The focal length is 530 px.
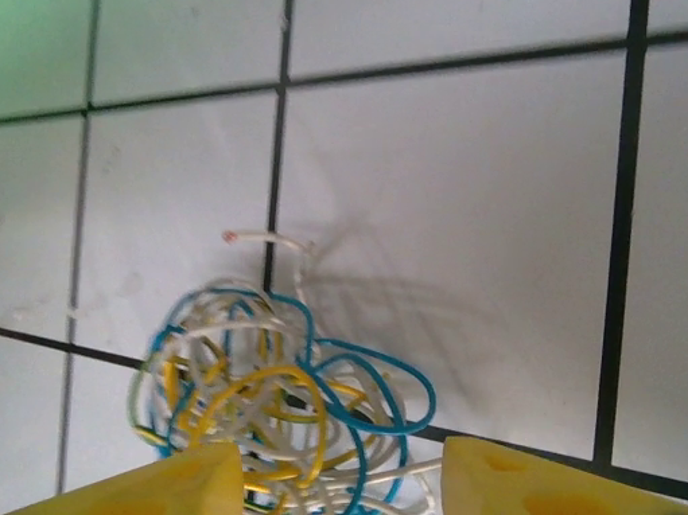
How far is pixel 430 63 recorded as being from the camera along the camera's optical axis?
0.490ft

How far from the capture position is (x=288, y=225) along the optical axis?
169mm

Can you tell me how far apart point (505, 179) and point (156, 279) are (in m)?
0.128

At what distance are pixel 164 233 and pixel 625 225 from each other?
0.489ft

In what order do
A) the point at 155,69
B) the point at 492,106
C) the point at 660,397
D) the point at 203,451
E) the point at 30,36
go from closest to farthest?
the point at 203,451, the point at 660,397, the point at 492,106, the point at 155,69, the point at 30,36

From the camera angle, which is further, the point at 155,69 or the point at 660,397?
the point at 155,69

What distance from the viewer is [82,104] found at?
0.726 ft

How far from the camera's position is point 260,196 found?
6.88 inches

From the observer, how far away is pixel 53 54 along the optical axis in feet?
0.765

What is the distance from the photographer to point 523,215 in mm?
135

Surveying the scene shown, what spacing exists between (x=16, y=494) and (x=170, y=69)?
7.83 inches

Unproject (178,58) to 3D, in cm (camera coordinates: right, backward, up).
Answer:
(-6.1, -19.6, 7.3)

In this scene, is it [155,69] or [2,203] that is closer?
[155,69]

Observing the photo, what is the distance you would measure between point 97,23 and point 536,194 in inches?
7.53

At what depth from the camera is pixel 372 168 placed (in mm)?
156

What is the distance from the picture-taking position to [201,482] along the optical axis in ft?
0.240

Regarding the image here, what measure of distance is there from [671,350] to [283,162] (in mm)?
118

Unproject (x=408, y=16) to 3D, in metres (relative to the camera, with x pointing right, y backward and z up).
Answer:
(0.018, -0.153, 0.068)

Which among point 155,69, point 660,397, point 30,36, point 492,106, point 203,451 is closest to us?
point 203,451

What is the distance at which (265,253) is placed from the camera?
17.2cm

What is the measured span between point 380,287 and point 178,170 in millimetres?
91

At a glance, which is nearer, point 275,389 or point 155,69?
point 275,389

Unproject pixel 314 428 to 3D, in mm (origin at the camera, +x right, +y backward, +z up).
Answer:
(-9, -158, -51)
